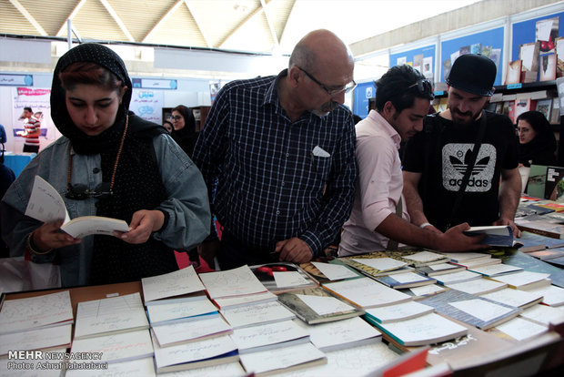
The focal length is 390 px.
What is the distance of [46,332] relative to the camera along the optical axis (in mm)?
1063

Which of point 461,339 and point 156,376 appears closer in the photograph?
point 156,376

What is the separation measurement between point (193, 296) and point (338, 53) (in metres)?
1.13

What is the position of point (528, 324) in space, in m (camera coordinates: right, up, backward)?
(0.74, -0.41, -1.17)

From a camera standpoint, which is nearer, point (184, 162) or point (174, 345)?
point (174, 345)

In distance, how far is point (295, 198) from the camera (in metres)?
1.80

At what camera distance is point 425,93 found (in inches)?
79.3

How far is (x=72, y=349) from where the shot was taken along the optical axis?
988 millimetres

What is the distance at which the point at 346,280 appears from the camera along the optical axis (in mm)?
1507

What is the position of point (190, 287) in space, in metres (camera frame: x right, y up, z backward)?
(-0.31, -0.34, -1.34)

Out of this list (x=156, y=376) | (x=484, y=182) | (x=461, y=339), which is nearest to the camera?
(x=156, y=376)

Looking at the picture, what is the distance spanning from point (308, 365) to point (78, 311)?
2.37ft

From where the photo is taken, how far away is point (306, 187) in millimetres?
1812

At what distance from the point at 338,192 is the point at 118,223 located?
1.10 metres

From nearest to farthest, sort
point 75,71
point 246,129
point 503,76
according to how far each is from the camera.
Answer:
point 75,71, point 246,129, point 503,76

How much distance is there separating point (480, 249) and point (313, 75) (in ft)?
3.91

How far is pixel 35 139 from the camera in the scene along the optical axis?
10148 mm

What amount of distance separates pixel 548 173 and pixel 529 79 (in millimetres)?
1542

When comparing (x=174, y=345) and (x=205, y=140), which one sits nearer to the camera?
(x=174, y=345)

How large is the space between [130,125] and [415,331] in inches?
47.6

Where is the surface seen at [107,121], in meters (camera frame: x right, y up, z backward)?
(-0.62, 0.24, -1.40)

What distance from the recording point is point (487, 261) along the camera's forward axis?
1749 mm

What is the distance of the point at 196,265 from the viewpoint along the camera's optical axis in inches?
166
